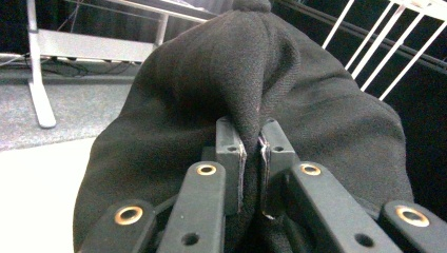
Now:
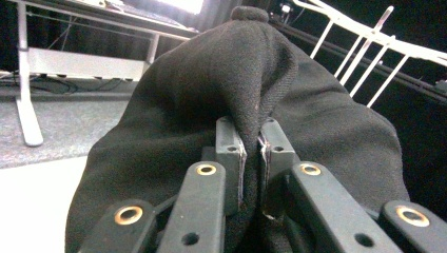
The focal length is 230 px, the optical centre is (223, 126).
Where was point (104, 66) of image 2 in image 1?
[113, 49]
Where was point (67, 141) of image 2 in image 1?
[79, 124]
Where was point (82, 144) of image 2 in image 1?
[93, 127]
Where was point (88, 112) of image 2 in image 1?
[98, 95]
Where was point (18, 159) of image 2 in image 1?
[33, 140]
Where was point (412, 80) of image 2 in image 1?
[437, 62]
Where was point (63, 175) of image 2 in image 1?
[76, 154]
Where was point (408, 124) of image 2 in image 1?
[427, 109]
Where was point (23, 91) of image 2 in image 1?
[35, 74]
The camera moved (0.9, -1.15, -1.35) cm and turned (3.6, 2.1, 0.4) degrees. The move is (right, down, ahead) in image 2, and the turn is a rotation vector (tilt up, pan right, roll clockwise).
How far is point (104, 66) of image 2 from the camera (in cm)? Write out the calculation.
Same point in image 1: (113, 49)
Lens distortion: small
With the camera's turn undone = (113, 49) rotated by (-3.6, -2.1, -0.4) degrees = (104, 64)
Disparity in y = 64 - 66 = -2 px, too small to triangulate
Depth ≈ 158.0 cm
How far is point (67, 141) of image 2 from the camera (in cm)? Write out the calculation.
Same point in image 1: (79, 124)
Lens distortion: small
With the camera's turn undone = (79, 124) rotated by (-3.6, -2.1, -0.4) degrees = (67, 140)
Disparity in y = 140 - 141 = -1 px, too small to triangulate
Depth ≈ 130.0 cm
